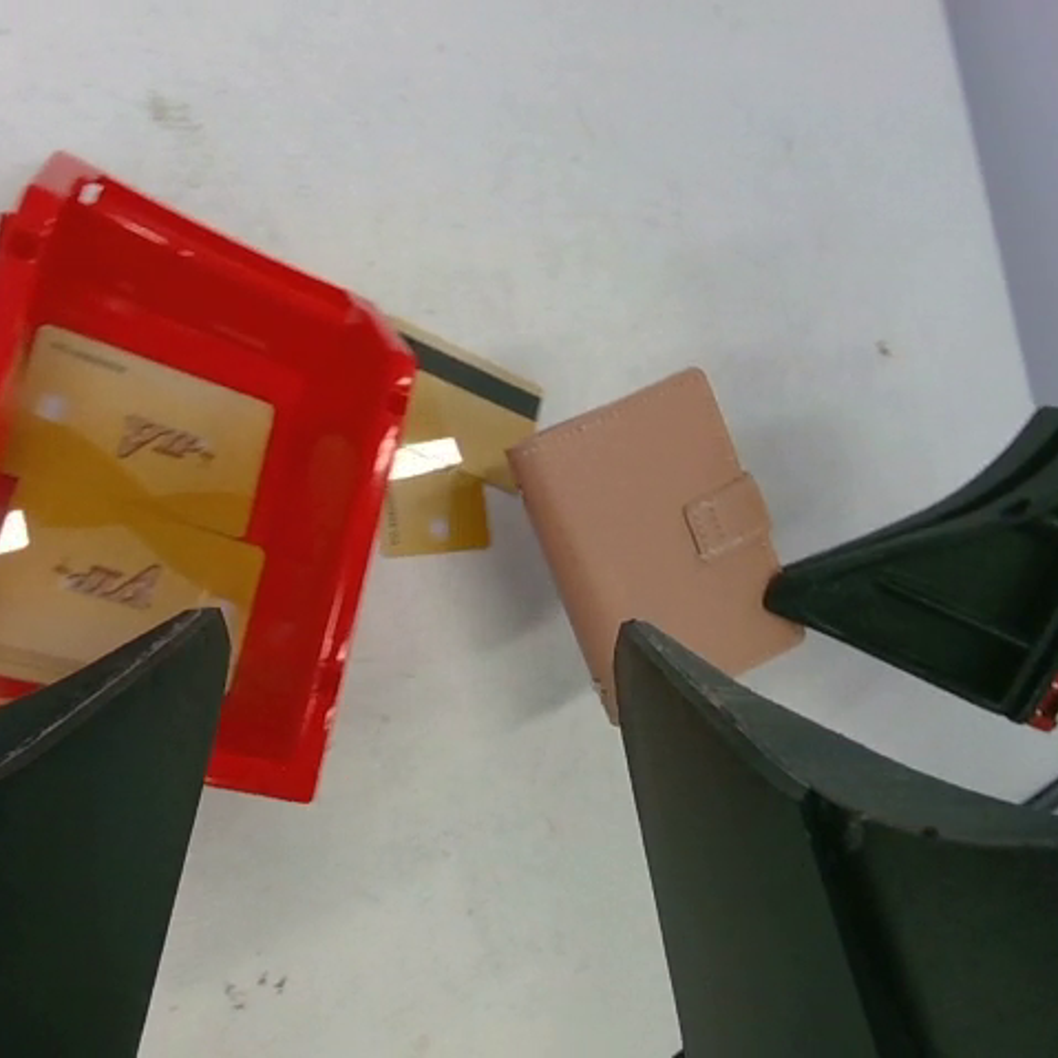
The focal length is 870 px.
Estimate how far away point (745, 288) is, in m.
0.491
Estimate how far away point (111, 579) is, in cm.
28.8
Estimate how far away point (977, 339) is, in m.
0.621
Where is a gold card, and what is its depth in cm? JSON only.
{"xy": [188, 438], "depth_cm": 31.3}
